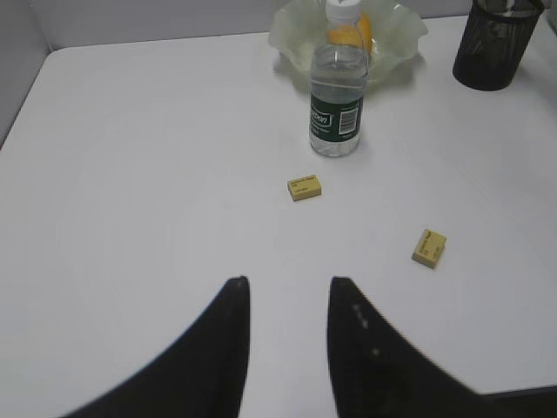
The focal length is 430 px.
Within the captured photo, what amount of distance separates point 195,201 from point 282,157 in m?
0.116

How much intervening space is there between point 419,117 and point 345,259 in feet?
0.792

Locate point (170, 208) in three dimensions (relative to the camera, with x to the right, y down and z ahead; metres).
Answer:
(-0.117, 0.017, 0.459)

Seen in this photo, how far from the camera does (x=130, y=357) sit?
35.3 cm

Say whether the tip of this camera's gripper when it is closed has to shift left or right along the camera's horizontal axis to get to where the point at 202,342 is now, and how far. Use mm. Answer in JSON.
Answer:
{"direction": "left", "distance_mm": 18}

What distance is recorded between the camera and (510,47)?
0.530 meters

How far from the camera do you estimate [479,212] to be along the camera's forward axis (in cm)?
43.9

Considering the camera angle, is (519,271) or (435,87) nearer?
(519,271)

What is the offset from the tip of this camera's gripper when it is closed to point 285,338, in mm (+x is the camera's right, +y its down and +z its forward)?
(2, 86, 238)

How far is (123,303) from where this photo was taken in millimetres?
386

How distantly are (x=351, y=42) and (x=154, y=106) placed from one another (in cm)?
28.9

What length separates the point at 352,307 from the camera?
9.8 centimetres

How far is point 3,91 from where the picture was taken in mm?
555

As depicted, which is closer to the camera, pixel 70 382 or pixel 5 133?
pixel 70 382

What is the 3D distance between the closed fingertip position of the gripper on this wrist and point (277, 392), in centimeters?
24.1

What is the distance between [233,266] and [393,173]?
20.8 centimetres

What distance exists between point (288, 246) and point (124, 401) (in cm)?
35.8

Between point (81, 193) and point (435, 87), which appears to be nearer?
point (81, 193)

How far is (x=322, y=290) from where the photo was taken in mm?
386

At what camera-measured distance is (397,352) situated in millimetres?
80

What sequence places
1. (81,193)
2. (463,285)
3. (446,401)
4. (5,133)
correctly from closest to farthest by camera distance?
1. (446,401)
2. (463,285)
3. (81,193)
4. (5,133)

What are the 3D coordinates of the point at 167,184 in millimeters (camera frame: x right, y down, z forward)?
(-126, -10, 484)

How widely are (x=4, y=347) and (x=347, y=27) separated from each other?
41.6cm

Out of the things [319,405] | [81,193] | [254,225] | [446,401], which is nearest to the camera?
[446,401]

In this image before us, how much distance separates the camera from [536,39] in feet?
2.165

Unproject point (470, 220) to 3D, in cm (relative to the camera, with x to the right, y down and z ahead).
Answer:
(19.2, 2.8, 43.3)

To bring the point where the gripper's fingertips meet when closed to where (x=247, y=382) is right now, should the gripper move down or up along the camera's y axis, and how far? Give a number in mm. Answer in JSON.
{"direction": "down", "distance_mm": 113}
